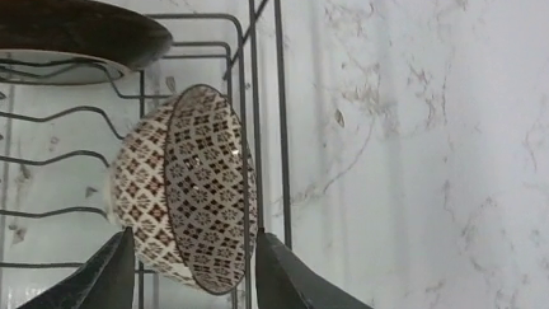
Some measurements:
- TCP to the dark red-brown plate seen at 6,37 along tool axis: 12.7 centimetres
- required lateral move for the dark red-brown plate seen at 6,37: Left
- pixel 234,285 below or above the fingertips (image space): Below
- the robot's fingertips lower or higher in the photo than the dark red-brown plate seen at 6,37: Lower
